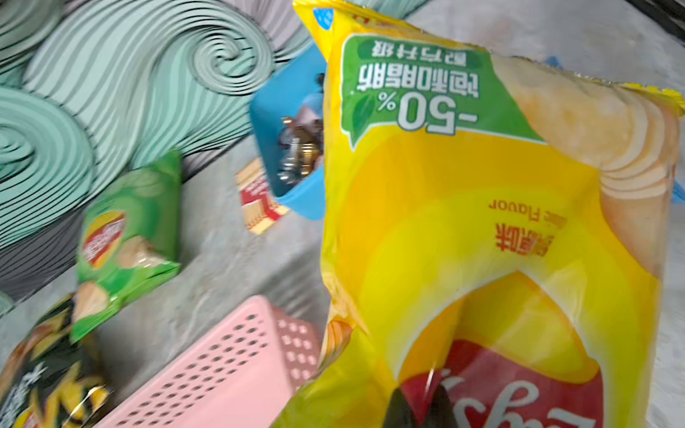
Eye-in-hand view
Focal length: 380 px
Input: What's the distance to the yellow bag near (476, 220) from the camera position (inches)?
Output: 3.7 in
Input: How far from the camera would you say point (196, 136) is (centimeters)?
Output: 64.6 cm
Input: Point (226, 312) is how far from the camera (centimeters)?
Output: 47.8 cm
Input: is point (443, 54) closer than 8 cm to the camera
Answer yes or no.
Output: no
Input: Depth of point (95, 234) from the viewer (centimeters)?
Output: 57.0 cm
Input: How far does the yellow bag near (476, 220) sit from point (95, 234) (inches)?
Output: 23.3 in
